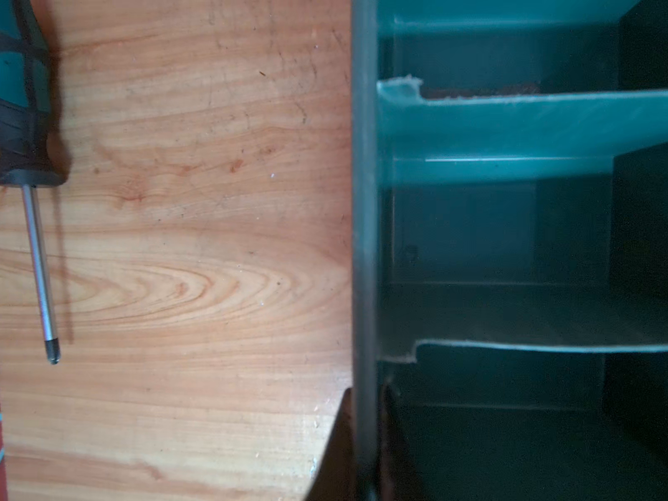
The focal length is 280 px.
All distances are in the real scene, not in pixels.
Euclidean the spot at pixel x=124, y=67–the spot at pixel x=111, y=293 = 0.13m
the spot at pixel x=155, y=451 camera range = 0.20m
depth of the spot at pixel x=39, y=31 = 0.18m
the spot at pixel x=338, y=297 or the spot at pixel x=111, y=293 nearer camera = the spot at pixel x=338, y=297
